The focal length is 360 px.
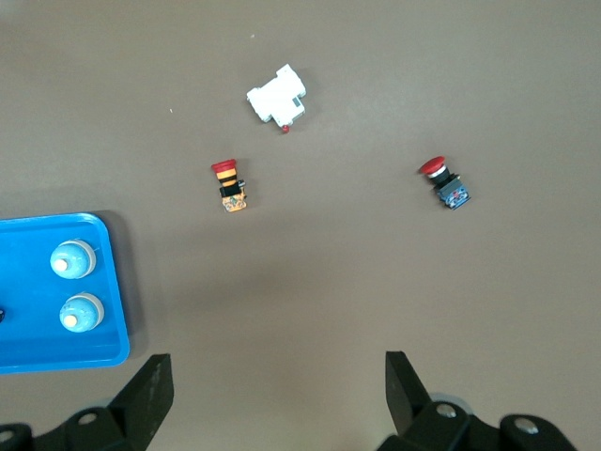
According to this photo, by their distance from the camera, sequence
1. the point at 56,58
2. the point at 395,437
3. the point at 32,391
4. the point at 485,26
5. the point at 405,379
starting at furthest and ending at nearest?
the point at 32,391 > the point at 56,58 > the point at 485,26 > the point at 405,379 > the point at 395,437

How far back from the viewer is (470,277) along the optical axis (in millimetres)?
585

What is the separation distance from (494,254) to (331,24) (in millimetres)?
433

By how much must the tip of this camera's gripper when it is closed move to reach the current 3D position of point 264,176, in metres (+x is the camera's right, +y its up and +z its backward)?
(-0.049, 0.140, -0.408)

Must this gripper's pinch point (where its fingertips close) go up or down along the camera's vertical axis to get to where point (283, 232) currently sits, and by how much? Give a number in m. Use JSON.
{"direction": "up", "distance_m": 0.051}

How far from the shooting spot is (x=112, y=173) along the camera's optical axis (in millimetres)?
580

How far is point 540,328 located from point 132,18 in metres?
0.806

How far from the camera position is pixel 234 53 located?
1.769 feet

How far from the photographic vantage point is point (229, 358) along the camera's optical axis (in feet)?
2.063

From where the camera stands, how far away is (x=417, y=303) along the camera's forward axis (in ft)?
1.958

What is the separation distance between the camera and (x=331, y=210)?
0.577m

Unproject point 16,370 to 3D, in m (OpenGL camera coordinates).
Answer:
(-0.495, -0.248, -0.623)

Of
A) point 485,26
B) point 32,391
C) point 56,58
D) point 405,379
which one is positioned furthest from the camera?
point 32,391

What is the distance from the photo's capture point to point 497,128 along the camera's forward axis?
542mm

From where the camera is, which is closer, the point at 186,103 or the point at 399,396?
the point at 399,396

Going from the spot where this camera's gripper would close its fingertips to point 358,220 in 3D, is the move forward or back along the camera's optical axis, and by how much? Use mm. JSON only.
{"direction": "forward", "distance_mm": 414}

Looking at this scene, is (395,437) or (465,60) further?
(465,60)

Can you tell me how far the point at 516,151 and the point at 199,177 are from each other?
19.25 inches

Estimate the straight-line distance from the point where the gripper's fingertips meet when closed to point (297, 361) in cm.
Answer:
49.1

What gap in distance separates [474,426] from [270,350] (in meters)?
0.553

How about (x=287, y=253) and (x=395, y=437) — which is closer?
(x=395, y=437)

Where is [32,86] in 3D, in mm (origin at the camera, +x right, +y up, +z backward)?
(-421, 218, -561)

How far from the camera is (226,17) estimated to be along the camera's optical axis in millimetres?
530

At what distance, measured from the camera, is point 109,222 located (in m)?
0.595

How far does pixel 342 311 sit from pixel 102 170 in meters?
0.451

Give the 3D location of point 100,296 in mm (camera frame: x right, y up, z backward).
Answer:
(-347, -119, -617)

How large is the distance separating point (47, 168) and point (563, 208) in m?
0.822
